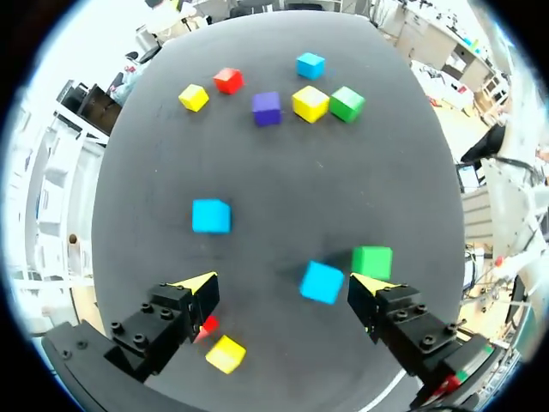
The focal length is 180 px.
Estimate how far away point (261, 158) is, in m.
0.206
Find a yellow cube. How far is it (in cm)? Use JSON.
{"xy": [310, 102], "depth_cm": 18.0}
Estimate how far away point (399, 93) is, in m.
0.211
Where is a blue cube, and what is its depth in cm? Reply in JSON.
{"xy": [322, 281], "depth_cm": 15.0}
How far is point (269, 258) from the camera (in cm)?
18.6
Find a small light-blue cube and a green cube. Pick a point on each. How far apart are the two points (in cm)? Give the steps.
Small light-blue cube: pixel (210, 212), depth ≈ 16.8 cm
Green cube: pixel (346, 102), depth ≈ 17.8 cm
Difference in the image plane ≈ 19.6 cm
Depth difference = 17.8 − 16.8 = 1.0 cm
Distance = √(difference in the image plane² + depth difference²) = √(19.6² + 1.0²) = 19.6 cm
